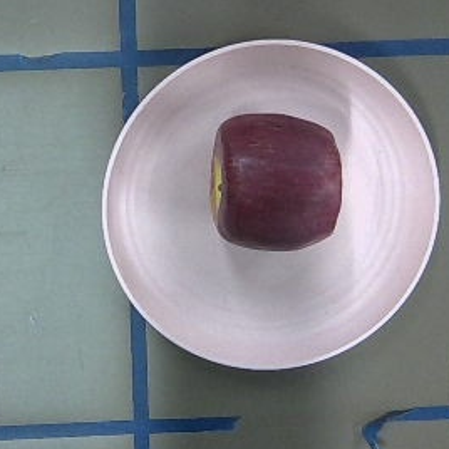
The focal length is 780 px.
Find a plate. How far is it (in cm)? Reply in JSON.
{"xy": [245, 309], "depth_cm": 48.5}
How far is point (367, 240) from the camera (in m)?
0.477
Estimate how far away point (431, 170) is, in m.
0.450
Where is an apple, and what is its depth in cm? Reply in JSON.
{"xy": [275, 163], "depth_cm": 39.8}
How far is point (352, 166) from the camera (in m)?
0.470
